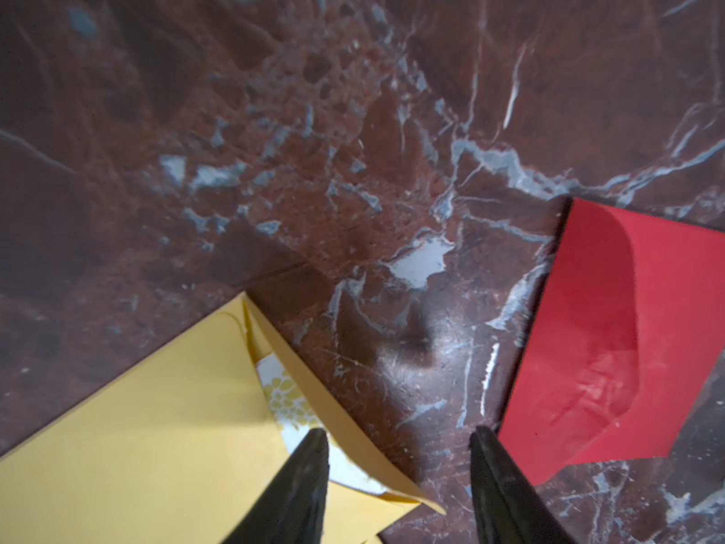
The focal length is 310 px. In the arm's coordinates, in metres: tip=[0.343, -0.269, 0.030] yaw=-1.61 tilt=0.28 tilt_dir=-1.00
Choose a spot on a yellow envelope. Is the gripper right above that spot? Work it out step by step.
Yellow envelope: pixel (154, 465)
Going straight down, the gripper lands at: (387, 399)
Offset right in the picture ~ -0.077 m
Offset up in the picture ~ -0.009 m
Picture right, in the arm's axes = (cos(yaw), sin(yaw)) = (cos(-1.61), sin(-1.61)) = (-0.039, -0.999)
Picture up, in the arm's axes = (-sin(yaw), cos(yaw)) = (0.999, -0.039)
Move = offset right * picture right + offset up * picture up = -0.077 * (-0.039, -0.999) + (-0.009) * (0.999, -0.039) = (-0.006, 0.077) m
Goal = tip + move = (0.343, -0.269) + (-0.006, 0.077) = (0.337, -0.192) m
Length of the move = sqrt((-0.006)**2 + 0.077**2) = 0.077 m
Lined up (within 0.02 m)? 0.077 >= 0.02, so no
